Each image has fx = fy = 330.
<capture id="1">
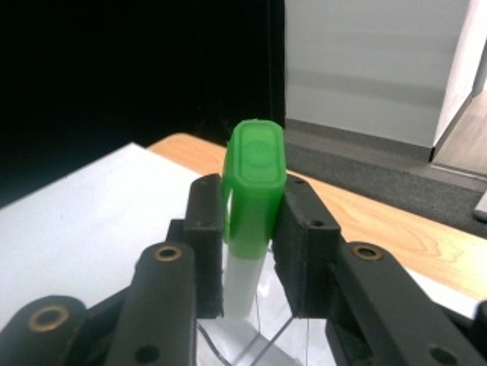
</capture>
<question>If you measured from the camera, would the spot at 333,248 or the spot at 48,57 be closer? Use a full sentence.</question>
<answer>Between the spot at 48,57 and the spot at 333,248, the nearer to the camera turns out to be the spot at 333,248.</answer>
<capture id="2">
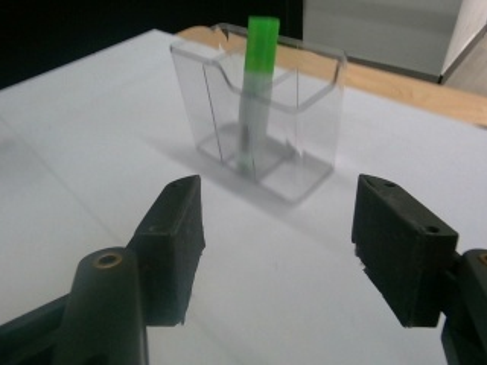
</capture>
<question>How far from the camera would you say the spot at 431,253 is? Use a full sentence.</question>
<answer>Relative to the camera, the spot at 431,253 sits at a depth of 70 mm.</answer>
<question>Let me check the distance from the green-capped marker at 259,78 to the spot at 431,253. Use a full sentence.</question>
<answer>The distance from the green-capped marker at 259,78 to the spot at 431,253 is 220 mm.</answer>
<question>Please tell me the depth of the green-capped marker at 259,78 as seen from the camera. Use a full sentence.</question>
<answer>Looking through the camera, the green-capped marker at 259,78 is about 265 mm away.</answer>
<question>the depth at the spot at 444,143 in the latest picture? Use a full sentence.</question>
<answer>The spot at 444,143 in the latest picture appears at a camera distance of 289 mm.</answer>
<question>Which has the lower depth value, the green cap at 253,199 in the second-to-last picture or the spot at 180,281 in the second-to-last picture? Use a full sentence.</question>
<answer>Measured from the camera, the closer of the green cap at 253,199 in the second-to-last picture and the spot at 180,281 in the second-to-last picture is the spot at 180,281 in the second-to-last picture.</answer>
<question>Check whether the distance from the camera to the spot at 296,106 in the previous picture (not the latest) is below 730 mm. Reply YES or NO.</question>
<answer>NO</answer>
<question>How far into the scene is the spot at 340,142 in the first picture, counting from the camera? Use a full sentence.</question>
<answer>Seen from the camera, the spot at 340,142 in the first picture lies at a depth of 1776 mm.</answer>
